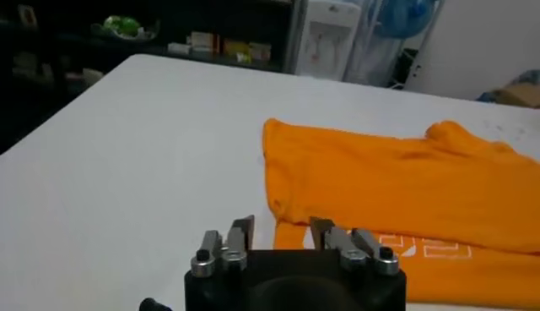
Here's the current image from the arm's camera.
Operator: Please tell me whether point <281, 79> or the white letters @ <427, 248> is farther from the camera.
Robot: Point <281, 79>
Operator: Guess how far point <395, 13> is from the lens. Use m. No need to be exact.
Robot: 1.45 m
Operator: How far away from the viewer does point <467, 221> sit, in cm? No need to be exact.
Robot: 35 cm
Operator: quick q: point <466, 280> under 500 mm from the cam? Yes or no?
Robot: Yes
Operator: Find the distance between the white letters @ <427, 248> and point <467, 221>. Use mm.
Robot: 88 mm
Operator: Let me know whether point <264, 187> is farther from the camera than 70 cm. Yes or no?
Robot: No
